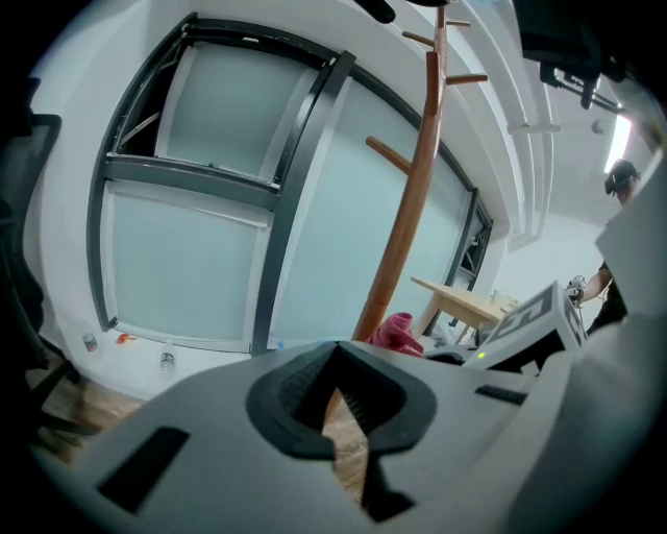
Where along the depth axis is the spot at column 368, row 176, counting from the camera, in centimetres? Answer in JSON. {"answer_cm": 74.3}
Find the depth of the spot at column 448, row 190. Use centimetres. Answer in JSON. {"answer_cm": 105.9}
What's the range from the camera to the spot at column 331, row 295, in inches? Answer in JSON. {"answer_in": 34.0}
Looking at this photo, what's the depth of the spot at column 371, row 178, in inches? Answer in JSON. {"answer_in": 29.7}
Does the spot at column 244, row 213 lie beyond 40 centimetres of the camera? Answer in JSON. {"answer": true}
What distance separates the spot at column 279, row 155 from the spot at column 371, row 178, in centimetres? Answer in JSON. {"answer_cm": 46.6}
